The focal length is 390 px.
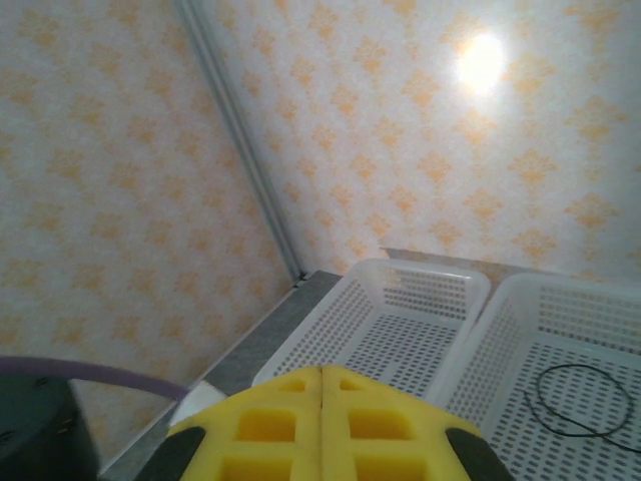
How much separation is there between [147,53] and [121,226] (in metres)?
0.320

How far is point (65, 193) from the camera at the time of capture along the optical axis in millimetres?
641

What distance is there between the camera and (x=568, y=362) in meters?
0.572

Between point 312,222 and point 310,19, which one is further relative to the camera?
point 312,222

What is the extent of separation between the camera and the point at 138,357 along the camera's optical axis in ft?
2.505

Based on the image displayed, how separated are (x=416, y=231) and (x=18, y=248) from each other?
656 millimetres

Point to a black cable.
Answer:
[581, 401]

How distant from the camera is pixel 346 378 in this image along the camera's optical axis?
83mm

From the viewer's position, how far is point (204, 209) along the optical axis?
2.732ft

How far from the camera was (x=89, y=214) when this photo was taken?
671 mm

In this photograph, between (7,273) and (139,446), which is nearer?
(7,273)

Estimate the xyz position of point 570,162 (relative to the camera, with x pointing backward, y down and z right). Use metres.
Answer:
(-0.491, -0.094, 0.311)

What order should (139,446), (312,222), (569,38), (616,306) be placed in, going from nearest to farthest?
(569,38)
(616,306)
(139,446)
(312,222)

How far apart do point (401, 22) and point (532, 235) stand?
359mm

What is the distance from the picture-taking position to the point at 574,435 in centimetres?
47.9

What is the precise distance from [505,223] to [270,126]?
49.2cm

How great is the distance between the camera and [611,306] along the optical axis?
1.774 ft

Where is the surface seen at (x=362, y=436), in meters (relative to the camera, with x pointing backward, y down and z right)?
(-0.072, 0.037, 0.007)
